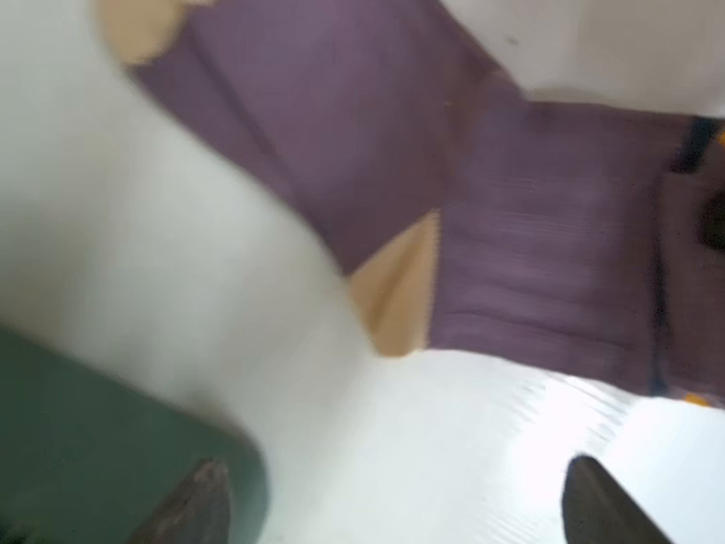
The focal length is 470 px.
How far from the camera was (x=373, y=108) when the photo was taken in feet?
0.60

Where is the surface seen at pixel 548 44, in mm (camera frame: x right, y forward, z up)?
(74, 172, 84)

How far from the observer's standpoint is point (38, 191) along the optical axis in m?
0.21

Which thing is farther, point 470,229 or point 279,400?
point 279,400

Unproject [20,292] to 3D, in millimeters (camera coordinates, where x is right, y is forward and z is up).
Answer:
(-147, 218, -6)

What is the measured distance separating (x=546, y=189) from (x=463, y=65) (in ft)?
0.18

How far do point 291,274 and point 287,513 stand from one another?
0.311 ft

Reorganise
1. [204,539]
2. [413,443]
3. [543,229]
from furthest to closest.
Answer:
[413,443], [543,229], [204,539]

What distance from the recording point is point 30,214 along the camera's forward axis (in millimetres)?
213

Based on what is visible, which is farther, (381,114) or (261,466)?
(261,466)

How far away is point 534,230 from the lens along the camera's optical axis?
0.18 metres

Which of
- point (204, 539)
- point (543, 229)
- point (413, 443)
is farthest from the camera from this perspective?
point (413, 443)

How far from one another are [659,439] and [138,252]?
0.742 feet

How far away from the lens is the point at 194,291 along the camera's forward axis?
0.678ft

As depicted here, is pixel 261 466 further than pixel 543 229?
Yes

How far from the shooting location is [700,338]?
16.2 cm

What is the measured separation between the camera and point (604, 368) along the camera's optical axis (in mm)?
182

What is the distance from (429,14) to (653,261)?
125 millimetres

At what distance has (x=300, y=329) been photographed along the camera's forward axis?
7.96 inches

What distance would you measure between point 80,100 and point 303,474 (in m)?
0.17

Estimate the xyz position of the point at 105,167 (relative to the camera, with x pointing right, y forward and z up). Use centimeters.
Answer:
(-10.8, 20.5, 4.3)

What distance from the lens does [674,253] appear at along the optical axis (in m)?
0.17

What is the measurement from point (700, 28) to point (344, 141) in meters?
0.14
